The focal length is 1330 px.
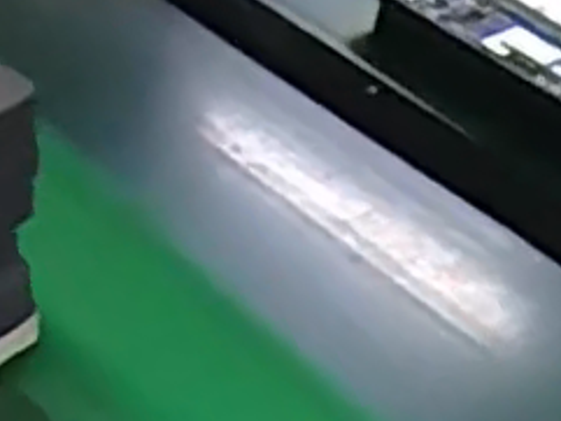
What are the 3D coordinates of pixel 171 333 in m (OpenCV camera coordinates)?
(-0.052, 0.059, 0.635)

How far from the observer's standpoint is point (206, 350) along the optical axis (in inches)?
24.85

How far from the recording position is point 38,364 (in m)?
0.591

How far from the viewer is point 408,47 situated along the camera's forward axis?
903 mm

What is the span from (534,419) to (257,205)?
209 mm

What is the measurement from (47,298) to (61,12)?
51.1 cm

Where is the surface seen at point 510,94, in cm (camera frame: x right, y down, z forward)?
(14.2, -7.3, 86.7)

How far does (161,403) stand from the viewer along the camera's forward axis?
60.6 centimetres

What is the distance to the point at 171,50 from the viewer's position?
1.004 meters

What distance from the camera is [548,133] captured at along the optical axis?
0.848 metres

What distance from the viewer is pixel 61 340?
1.992 ft

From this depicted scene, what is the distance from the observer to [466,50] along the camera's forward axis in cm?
88.1

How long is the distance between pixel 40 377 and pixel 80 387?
19 millimetres

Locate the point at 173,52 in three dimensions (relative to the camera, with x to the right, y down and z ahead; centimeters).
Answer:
(-8.1, -12.0, 100.7)

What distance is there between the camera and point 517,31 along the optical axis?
2.905ft

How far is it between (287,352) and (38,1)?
533 mm
